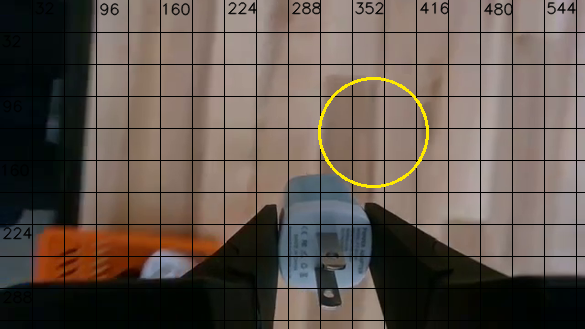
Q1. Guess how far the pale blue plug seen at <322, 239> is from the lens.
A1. 91 millimeters

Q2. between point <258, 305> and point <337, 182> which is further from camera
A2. Point <337, 182>

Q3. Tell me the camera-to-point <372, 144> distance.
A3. 229 millimeters

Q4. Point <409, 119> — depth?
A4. 227 millimeters

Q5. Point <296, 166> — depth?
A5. 231 millimeters

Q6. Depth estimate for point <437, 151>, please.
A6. 227 millimeters

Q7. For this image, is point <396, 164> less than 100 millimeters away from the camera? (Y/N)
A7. N

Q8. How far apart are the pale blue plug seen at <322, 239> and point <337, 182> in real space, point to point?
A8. 29 millimeters

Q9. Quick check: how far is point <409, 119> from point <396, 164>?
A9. 36 millimeters

